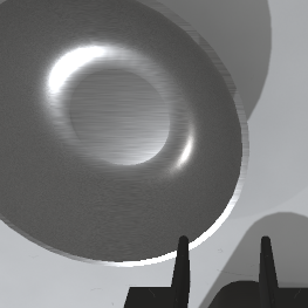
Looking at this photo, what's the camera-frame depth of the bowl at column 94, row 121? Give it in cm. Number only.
21.2
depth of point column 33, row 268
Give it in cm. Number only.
27.1
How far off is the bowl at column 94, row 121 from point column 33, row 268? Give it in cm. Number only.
12.1
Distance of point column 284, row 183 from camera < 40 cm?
yes
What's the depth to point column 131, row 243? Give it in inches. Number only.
8.2
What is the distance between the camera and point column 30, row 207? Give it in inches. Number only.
8.3
